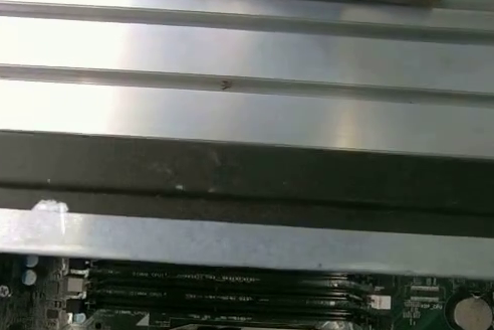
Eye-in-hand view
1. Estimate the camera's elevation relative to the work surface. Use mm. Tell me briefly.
It's 235 mm up.
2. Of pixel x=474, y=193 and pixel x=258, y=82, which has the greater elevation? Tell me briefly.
Pixel x=474, y=193 is higher.
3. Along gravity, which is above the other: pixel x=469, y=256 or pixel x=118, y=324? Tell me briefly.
It's pixel x=469, y=256.
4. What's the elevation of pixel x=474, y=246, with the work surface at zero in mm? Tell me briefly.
Its height is 174 mm.
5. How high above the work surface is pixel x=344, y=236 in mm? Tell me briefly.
It's 174 mm up.
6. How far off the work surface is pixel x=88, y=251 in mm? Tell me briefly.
Its height is 174 mm.
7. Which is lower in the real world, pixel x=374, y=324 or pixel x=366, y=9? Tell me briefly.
Pixel x=366, y=9 is lower.
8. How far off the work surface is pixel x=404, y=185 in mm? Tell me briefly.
Its height is 175 mm.
